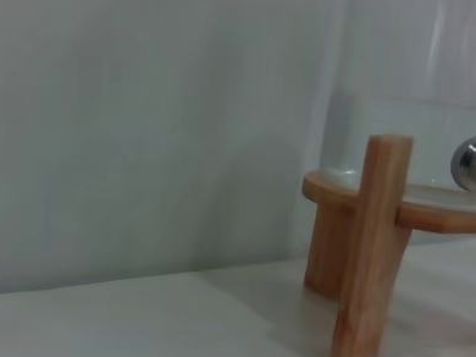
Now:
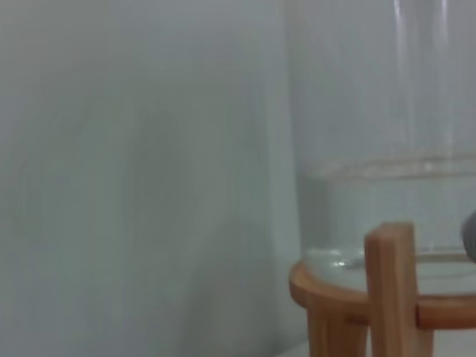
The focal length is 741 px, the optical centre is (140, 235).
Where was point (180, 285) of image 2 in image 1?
[212, 175]
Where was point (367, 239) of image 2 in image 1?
[371, 140]
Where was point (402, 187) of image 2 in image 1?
[414, 110]
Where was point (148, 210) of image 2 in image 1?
[201, 102]
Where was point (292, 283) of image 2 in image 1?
[305, 179]
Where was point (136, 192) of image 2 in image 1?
[194, 83]
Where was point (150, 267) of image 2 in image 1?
[191, 151]
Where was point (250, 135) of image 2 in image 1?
[306, 62]
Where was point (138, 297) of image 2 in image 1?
[175, 174]
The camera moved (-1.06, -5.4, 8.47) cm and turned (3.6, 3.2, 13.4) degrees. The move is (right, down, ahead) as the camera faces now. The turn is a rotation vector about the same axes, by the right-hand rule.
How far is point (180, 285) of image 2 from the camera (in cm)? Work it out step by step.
Same point in image 1: (212, 175)
Lens distortion: small
Corrected for the turn = (212, 175) rotated by (-3.6, -3.2, -13.4) degrees = (160, 211)
Disparity in y = 211 − 285 = -74 px
Pixels from centre = 211 − 235 = -24 px
Depth = (focal length × move down − pixels from centre × move ahead) ÷ disparity = (741 × (-5.4) − (-24) × 8.47) ÷ (-74) = (-4001.4 − (-203.28)) ÷ (-74) = -3798.12 ÷ (-74) = 51.3 cm
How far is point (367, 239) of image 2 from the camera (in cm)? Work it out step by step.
Same point in image 1: (371, 140)
Lens distortion: small
Corrected for the turn = (371, 140) rotated by (-3.6, -3.2, -13.4) degrees = (303, 143)
Disparity in y = 143 − 239 = -96 px
Pixels from centre = 143 − 235 = -92 px
Depth = (focal length × move down − pixels from centre × move ahead) ÷ disparity = (741 × (-5.4) − (-92) × 8.47) ÷ (-96) = (-4001.4 − (-779.24)) ÷ (-96) = -3222.16 ÷ (-96) = 33.6 cm
